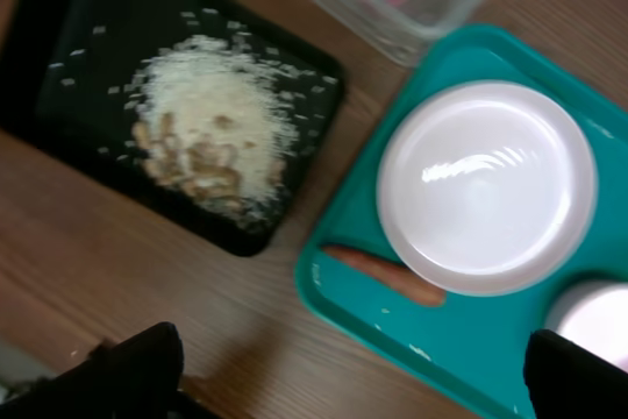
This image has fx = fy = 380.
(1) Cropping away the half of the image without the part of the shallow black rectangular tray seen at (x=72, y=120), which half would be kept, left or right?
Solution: left
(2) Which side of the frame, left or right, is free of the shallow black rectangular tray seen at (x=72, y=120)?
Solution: right
